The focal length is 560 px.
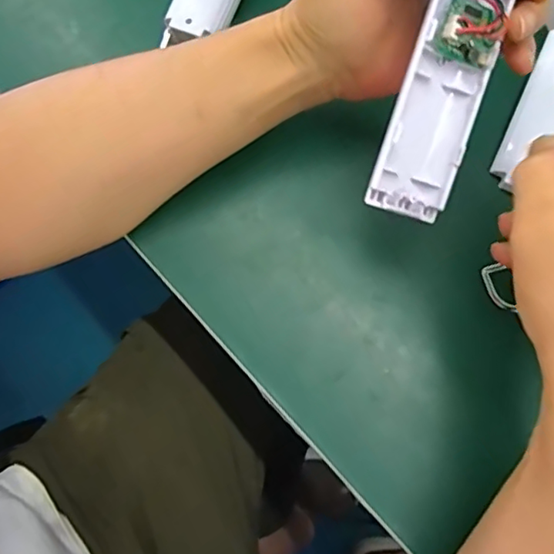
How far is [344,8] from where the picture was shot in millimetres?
268

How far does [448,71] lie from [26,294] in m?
0.981

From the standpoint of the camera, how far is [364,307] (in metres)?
0.352

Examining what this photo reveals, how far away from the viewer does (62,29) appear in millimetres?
401

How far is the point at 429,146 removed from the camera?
0.919 ft

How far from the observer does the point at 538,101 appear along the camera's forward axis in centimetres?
35.7

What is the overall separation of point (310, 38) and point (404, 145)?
0.076m

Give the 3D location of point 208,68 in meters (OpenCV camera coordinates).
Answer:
(-0.037, -0.114, 0.298)

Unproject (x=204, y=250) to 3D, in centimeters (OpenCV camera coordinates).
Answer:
(-4.4, -1.9, 35.4)

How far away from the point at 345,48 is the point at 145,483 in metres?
0.398

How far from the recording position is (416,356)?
1.128 ft

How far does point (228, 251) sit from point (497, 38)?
195 millimetres

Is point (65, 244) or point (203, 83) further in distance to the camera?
point (65, 244)

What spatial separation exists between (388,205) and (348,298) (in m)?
0.095

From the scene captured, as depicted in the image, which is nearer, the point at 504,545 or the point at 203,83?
the point at 504,545

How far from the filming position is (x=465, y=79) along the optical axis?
27.0cm

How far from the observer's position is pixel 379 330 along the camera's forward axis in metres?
0.349

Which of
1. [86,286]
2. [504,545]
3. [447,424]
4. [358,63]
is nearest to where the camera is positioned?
[504,545]

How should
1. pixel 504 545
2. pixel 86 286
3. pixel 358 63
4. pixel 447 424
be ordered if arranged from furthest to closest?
pixel 86 286 → pixel 447 424 → pixel 358 63 → pixel 504 545

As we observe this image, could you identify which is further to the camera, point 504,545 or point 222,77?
point 222,77

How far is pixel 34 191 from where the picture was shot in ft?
1.012

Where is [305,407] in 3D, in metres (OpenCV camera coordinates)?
(0.018, 0.074, 0.340)

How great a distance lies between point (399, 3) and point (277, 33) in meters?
0.066
